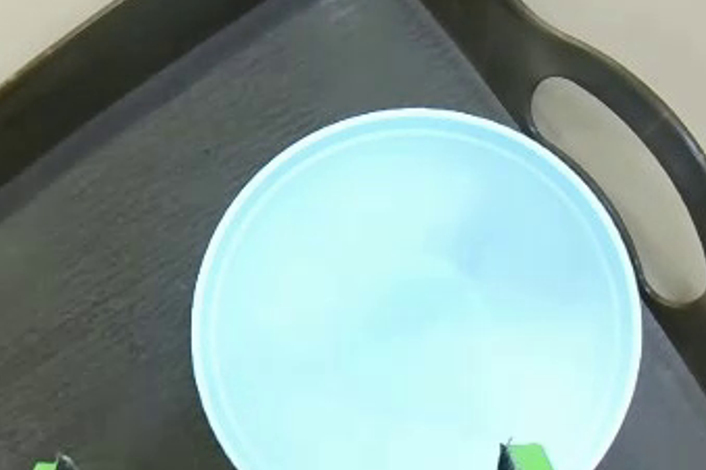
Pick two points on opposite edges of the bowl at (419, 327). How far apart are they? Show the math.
Real size ≈ 11.4 cm
Opposite edges: (223, 446), (607, 212)
Size in the image = √((607 - 223)² + (446 - 212)²) = 450 px
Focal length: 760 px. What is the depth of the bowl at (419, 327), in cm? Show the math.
Depth = focal length · real size / size in the image = 760 · 11.4 / 450 = 19.3 cm
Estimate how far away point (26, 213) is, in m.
0.251
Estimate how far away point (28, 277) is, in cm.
24.8
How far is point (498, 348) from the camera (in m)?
0.188
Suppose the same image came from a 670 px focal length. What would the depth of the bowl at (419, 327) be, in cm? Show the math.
Depth = focal length · real size / size in the image = 670 · 11.4 / 450 = 17.0 cm
